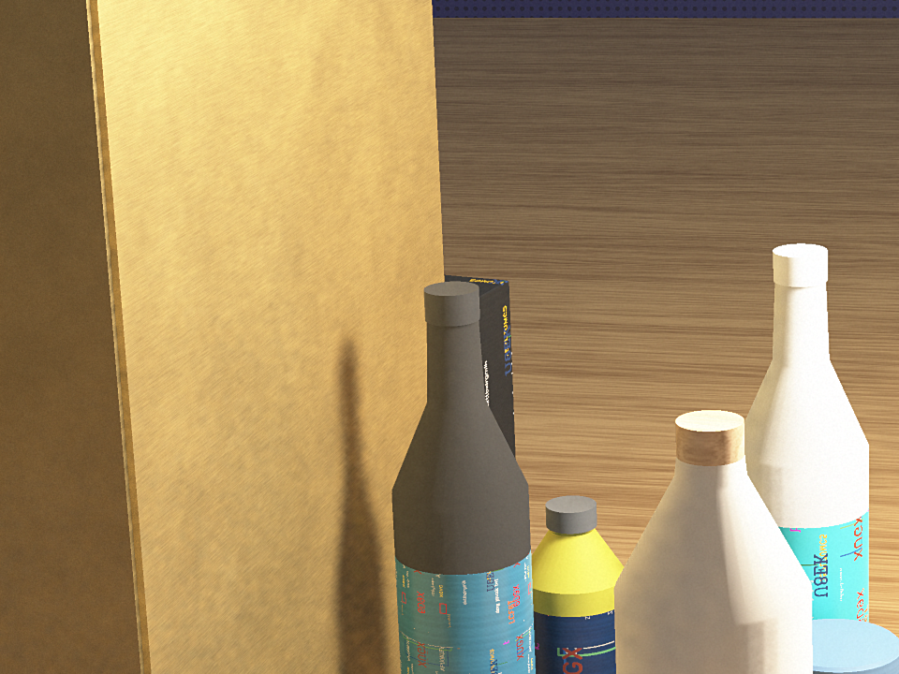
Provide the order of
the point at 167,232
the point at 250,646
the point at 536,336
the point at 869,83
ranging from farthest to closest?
the point at 869,83 → the point at 536,336 → the point at 250,646 → the point at 167,232

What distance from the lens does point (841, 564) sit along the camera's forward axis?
1489 mm

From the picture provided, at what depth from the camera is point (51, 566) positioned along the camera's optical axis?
1.215 m

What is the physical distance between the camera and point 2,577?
122.5cm

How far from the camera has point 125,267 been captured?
1172 millimetres

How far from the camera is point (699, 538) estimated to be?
3.753 ft

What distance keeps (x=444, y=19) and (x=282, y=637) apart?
9.350ft

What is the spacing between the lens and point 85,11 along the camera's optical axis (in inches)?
44.55

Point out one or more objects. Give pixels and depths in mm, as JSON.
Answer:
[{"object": "bottle", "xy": [574, 592], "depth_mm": 1531}]

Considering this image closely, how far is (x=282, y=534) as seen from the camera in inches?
54.13

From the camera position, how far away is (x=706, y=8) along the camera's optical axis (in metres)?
4.052

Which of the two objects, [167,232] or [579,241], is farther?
[579,241]

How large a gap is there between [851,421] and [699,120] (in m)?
1.858

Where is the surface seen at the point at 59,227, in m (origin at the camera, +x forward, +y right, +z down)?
(1.165, -0.172, -0.049)

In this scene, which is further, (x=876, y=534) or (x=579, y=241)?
(x=579, y=241)

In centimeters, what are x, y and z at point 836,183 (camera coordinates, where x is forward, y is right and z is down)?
(294.5, 43.3, -17.1)

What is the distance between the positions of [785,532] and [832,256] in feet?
3.910

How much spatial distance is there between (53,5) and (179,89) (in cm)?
10.1
